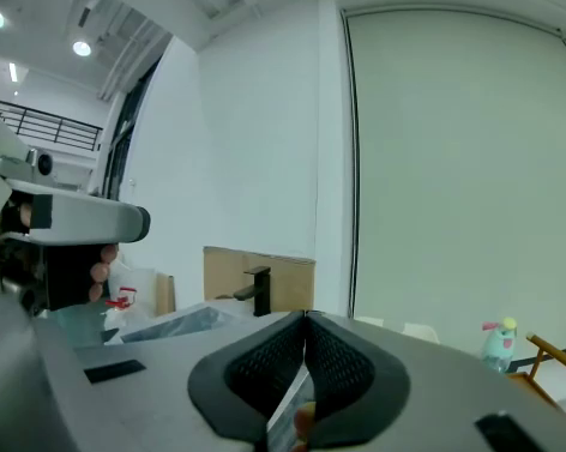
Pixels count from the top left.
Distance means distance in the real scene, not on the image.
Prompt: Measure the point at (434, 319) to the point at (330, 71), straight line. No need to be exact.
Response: approx. 117 cm

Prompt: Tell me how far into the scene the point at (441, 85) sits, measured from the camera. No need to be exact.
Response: approx. 53 cm

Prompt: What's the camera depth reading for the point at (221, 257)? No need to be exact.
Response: approx. 85 cm

